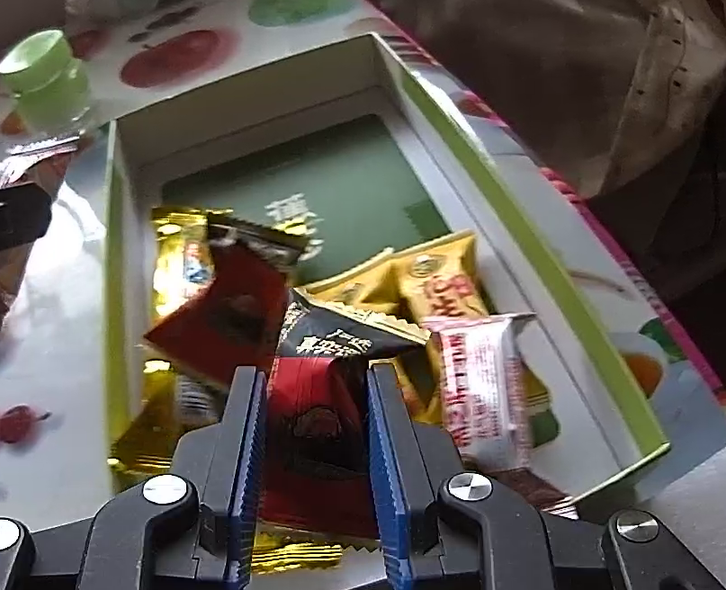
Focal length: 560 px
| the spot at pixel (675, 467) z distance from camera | 0.154 m |
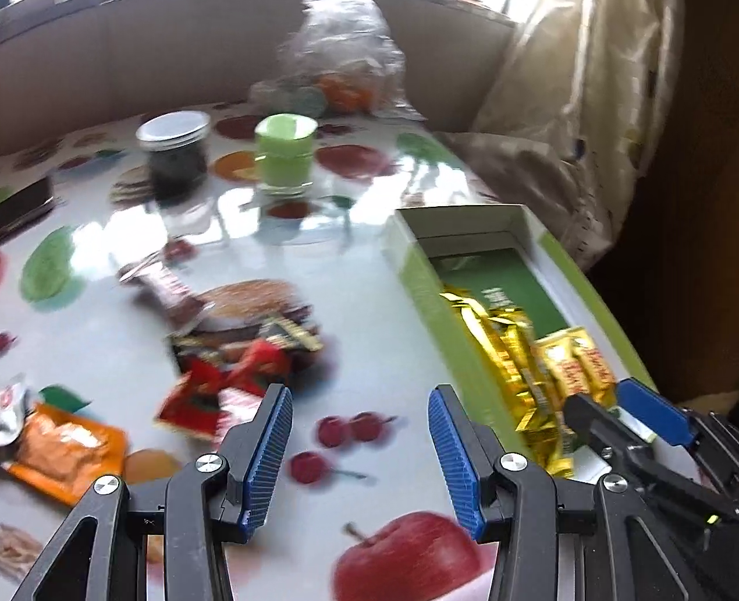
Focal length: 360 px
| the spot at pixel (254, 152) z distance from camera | 0.367 m |
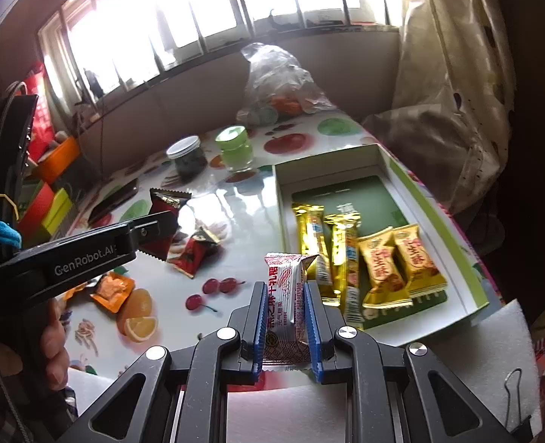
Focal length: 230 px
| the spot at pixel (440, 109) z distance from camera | 0.425 m |
